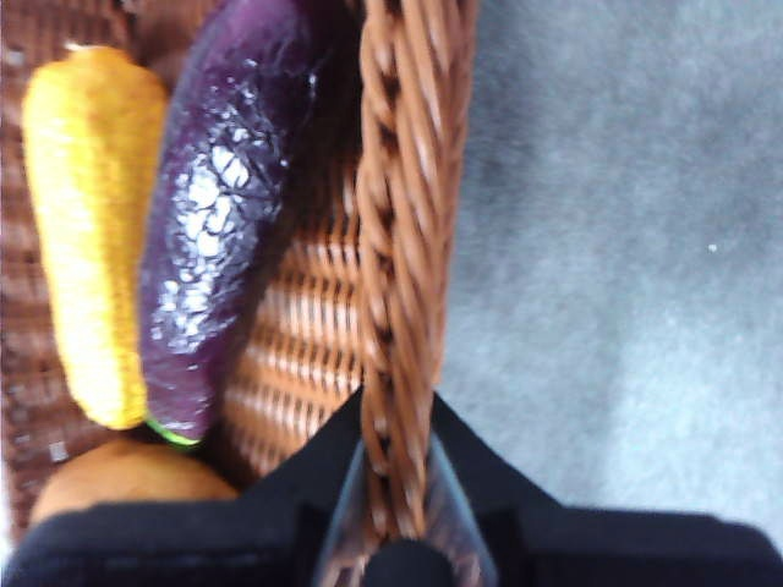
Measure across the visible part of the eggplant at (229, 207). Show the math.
Actual size ≈ 3.3 cm
Edge pixels: (158, 176), (289, 234)
Apparent size = √((289 - 158)² + (234 - 176)²) = 143 px
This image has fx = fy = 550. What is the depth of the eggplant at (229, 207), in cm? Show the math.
Depth = focal length · actual size / apparent size = 550 · 3.3 / 143 = 12.7 cm
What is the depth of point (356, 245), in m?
0.160
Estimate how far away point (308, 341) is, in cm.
17.6
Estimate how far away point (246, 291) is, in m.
0.142
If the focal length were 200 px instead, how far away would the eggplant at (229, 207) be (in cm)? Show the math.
Depth = focal length · actual size / apparent size = 200 · 3.3 / 143 = 4.6 cm
